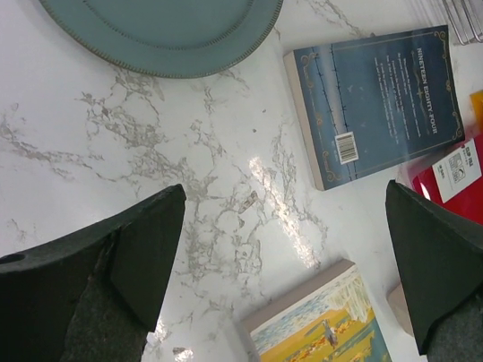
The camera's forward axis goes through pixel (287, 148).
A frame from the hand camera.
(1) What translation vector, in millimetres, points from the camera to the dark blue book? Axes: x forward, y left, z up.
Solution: (388, -99, 51)
